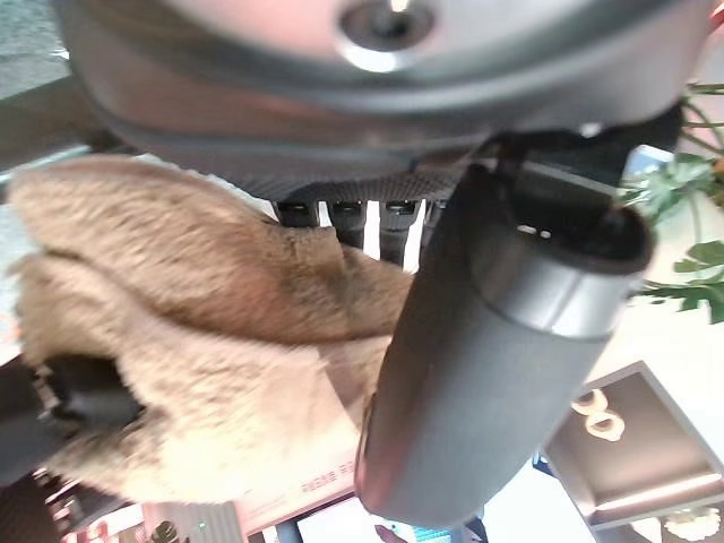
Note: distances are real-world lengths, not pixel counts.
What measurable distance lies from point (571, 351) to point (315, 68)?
5.6 centimetres

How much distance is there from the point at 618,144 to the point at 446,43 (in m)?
0.03

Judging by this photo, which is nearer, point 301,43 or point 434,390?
point 301,43

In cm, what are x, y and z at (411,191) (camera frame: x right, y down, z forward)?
(0.9, -2.5, 9.3)

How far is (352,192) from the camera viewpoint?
94 mm

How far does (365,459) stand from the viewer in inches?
3.55

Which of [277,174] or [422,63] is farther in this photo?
[277,174]

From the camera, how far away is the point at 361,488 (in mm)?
94

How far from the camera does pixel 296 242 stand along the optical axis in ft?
0.37

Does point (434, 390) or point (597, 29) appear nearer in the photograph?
point (597, 29)

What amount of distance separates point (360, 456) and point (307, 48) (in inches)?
3.63

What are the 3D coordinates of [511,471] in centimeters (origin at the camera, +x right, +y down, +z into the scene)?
(2.8, 3.9, 7.2)

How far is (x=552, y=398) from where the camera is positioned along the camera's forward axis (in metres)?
0.06

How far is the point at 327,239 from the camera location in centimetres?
11.8

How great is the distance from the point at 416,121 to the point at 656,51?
0.03m

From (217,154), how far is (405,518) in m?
0.10

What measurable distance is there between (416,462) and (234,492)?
74 millimetres

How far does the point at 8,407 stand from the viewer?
0.10m

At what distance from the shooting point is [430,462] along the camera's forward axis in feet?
0.24

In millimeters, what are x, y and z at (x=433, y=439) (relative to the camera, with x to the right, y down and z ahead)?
(11, 32, 70)

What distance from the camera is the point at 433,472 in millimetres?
76
